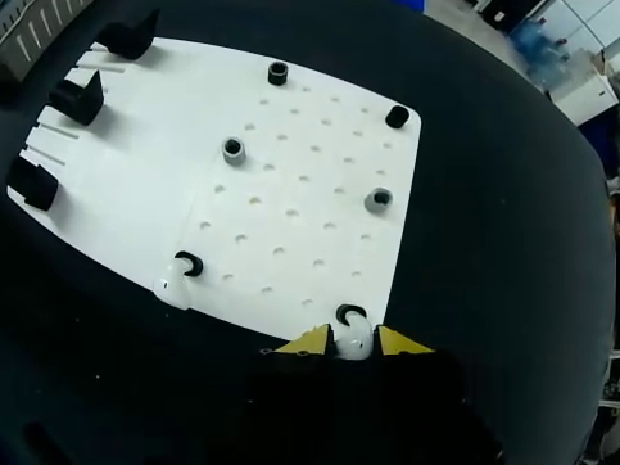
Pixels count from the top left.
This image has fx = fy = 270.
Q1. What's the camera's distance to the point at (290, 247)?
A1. About 133 millimeters

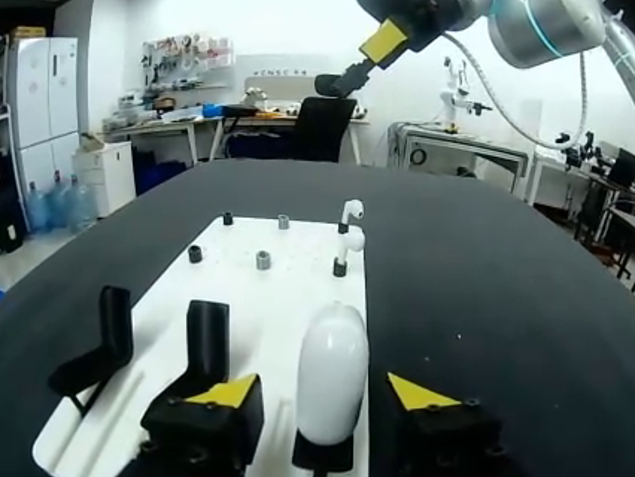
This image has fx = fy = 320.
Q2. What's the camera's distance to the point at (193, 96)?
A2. About 2932 millimeters

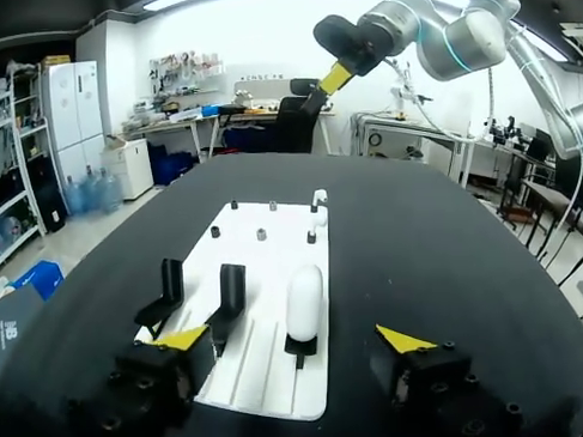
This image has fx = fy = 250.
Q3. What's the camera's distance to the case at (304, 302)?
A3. About 154 millimeters

